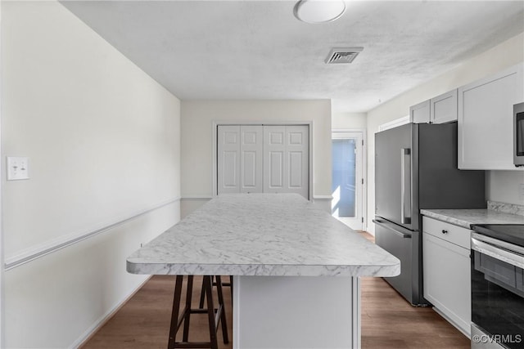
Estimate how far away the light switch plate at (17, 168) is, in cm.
160.2
